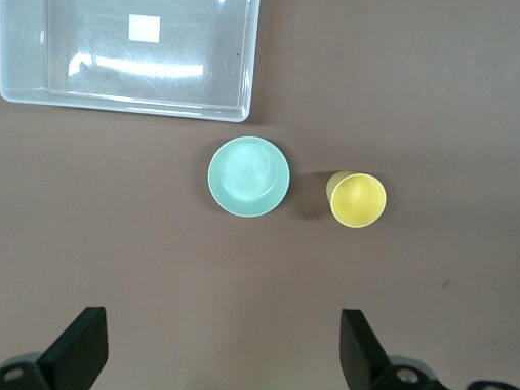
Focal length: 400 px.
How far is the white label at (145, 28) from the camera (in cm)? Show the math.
Real size ≈ 4.4 cm
Opposite edges: (130, 28), (159, 29)
Size in pixels = √((159 - 130)² + (29 - 28)²) = 29 px
Depth = focal length · real size / size in pixels = 400 · 4.4 / 29 = 60.7 cm
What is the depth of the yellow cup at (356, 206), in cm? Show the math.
Real size ≈ 7.6 cm
Opposite edges: (356, 173), (356, 227)
Size in pixels = 227 - 173 = 54 px
Depth = focal length · real size / size in pixels = 400 · 7.6 / 54 = 56.3 cm
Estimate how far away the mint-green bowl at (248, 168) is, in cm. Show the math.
Real size ≈ 12.4 cm
Opposite edges: (208, 177), (289, 177)
Size in pixels = 289 - 208 = 81 px
Depth = focal length · real size / size in pixels = 400 · 12.4 / 81 = 61.2 cm
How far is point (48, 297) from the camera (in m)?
0.660
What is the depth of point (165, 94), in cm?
59.9
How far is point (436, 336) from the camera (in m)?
0.681
